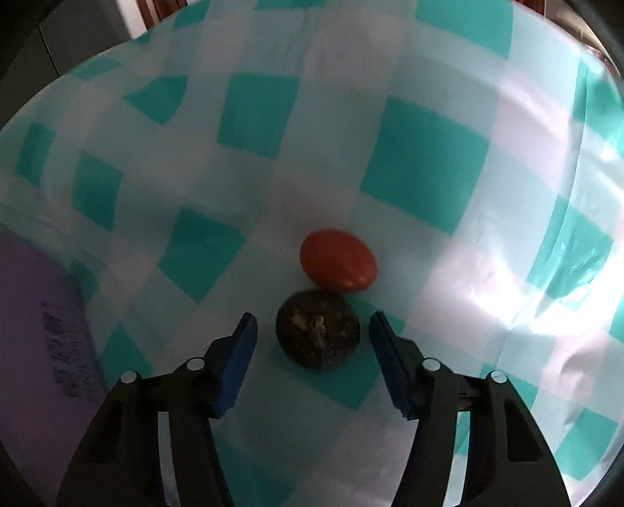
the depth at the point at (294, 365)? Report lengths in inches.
Its depth is about 4.9 in.
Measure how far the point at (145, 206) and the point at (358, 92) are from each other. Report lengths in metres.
0.171 m or so.
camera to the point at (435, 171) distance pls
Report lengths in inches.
About 4.2 in.
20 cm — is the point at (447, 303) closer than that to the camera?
Yes
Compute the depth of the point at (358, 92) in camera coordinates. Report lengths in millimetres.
Approximately 105 mm.
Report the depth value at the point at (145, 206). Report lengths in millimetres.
About 153 mm from the camera.
